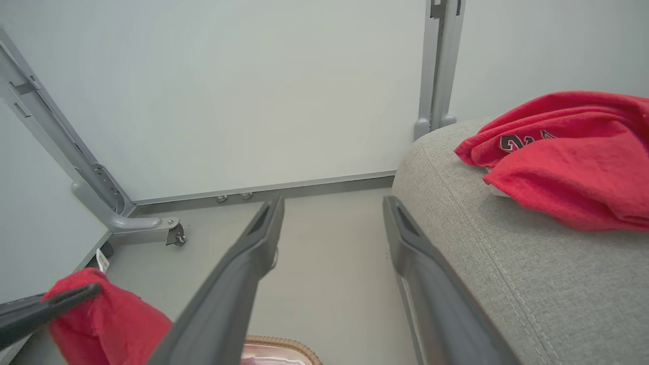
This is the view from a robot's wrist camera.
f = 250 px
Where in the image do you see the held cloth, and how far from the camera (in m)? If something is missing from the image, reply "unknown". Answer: column 107, row 314, 0.200 metres
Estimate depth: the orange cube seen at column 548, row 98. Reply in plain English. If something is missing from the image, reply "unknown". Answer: unknown
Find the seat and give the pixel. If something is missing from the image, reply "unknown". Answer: column 507, row 263
